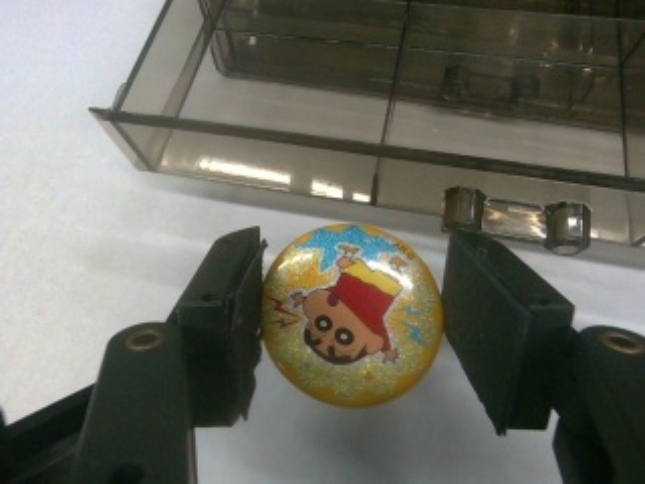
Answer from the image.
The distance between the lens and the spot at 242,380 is 0.078 m.
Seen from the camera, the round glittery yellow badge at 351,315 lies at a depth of 0.085 m.
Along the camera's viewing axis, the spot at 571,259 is 0.155 m out.
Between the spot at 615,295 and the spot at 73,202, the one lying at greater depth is the spot at 73,202.
